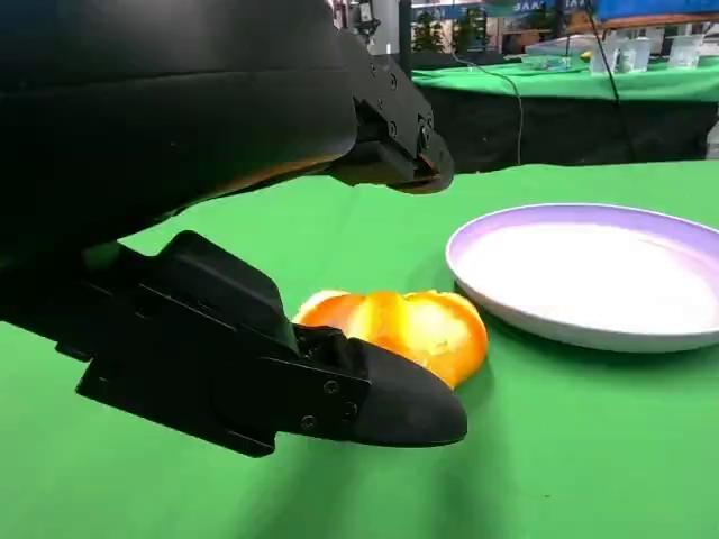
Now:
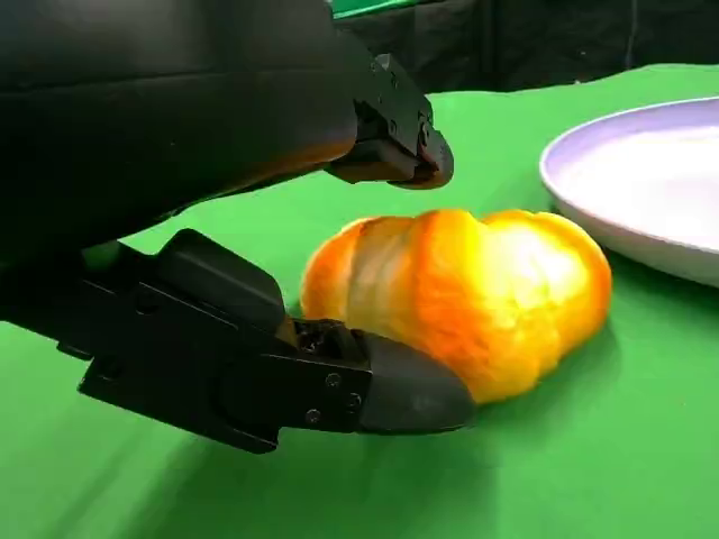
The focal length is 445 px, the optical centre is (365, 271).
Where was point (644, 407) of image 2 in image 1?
[504, 414]
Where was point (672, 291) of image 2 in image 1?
[527, 341]
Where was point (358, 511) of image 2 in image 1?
[333, 486]
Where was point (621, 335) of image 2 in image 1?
[494, 371]
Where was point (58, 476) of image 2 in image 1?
[105, 486]
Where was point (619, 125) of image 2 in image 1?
[501, 219]
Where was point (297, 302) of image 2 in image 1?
hidden
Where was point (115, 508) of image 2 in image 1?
[158, 501]
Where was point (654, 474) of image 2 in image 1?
[506, 450]
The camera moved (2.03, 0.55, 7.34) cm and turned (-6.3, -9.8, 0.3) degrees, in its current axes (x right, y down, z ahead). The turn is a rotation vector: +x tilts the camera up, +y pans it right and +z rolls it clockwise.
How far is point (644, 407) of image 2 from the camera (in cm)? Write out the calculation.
Same point in image 1: (504, 414)
Lens distortion: small
With the camera's turn undone = (504, 414) rotated by (6.3, 9.8, -0.3) degrees = (588, 369)
Disparity in x = 588 - 644 = -56 px
Pixels from centre = 588 - 365 = 223 px
Depth = (focal length × move right - pixels from centre × move ahead) / disparity = (445 × 2.03 - 223 × 7.34) / (-56) = (903.35 - 1636.82) / (-56) = -733.47 / (-56) = 13.1 cm
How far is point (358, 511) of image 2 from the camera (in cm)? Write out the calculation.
Same point in image 1: (333, 486)
Lens distortion: small
With the camera's turn undone = (333, 486) rotated by (6.3, 9.8, -0.3) degrees = (410, 429)
Disparity in y = 429 - 511 = -82 px
Pixels from centre = 429 - 271 = 158 px
Depth = (focal length × move down - pixels from centre × move ahead) / disparity = (445 × 0.55 - 158 × 7.34) / (-82) = (244.75 - 1159.72) / (-82) = -914.97 / (-82) = 11.2 cm
